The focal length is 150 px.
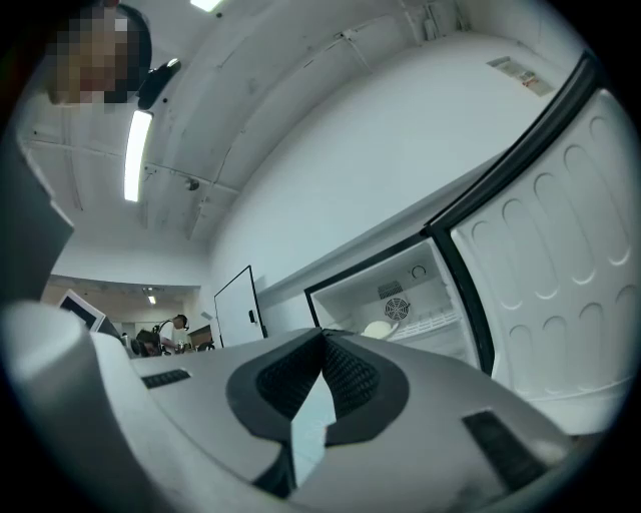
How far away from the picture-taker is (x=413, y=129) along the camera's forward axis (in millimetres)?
725

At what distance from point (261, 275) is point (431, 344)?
146.6 cm

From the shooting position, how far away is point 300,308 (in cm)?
131.8

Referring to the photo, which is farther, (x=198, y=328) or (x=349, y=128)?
(x=198, y=328)

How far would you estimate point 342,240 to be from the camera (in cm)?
97.8

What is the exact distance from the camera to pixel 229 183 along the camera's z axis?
193.9 centimetres

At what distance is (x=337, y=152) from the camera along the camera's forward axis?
3.503 feet

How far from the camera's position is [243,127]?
126.2 centimetres

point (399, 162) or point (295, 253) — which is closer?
point (399, 162)

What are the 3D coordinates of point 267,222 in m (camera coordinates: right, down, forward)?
(-0.562, -0.333, 1.510)

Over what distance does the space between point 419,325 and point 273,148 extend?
2249 millimetres

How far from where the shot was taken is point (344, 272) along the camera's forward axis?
0.415 m

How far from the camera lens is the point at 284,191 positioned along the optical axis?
139.7 cm

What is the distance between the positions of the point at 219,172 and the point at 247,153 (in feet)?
1.539

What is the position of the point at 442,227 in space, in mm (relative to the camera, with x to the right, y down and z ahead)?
(217, -49, 229)

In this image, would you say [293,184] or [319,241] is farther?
[293,184]

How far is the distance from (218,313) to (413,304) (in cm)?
236.0

